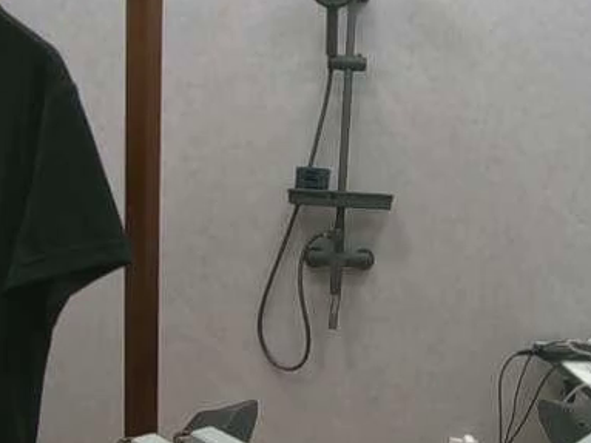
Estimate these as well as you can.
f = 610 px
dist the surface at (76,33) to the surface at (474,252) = 4.1 feet
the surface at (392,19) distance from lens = 5.5 feet
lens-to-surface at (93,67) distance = 5.9 feet
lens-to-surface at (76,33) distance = 5.9 feet
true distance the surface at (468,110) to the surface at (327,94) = 1.3 feet
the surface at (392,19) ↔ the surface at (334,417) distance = 3.7 feet
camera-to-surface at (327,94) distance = 5.6 feet
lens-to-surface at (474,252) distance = 5.5 feet
